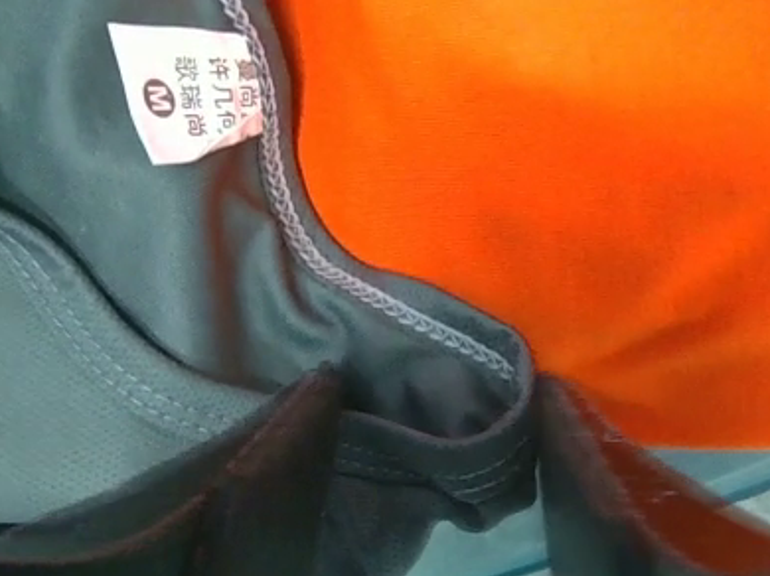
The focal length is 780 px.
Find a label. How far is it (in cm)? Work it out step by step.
Location: (188, 79)
Endpoints: (126, 99), (254, 66)
Apparent size = √((254 − 126)² + (99 − 66)²) = 132 px
True size ≈ 2.6 cm
Depth = focal length × true size / apparent size = 780 × 2.6 / 132 = 15.4 cm
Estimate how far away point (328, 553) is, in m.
0.14
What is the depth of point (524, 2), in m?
0.13
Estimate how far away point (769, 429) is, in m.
0.13
